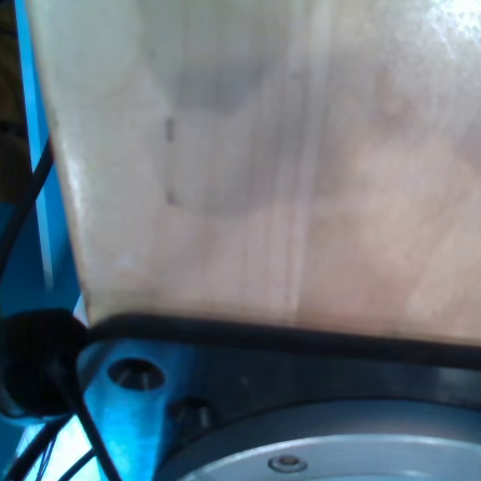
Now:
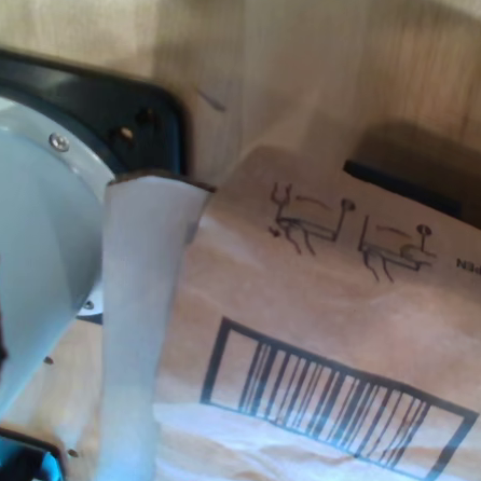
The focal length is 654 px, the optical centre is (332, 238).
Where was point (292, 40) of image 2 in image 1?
out of view
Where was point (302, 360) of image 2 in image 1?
out of view
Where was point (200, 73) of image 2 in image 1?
out of view
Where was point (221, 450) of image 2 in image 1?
out of view
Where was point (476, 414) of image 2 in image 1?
out of view
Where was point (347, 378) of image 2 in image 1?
out of view
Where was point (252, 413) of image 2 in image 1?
out of view
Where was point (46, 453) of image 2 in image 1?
out of view
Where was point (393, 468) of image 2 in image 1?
out of view
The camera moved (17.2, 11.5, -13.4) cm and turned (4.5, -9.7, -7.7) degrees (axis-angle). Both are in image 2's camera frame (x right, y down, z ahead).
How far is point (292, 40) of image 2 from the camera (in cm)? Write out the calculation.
In image 1: out of view, so can't triangulate
Depth by eye ~ 23.9 cm
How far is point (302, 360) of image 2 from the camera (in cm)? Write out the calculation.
In image 1: out of view, so can't triangulate
Depth by eye ~ 18.3 cm
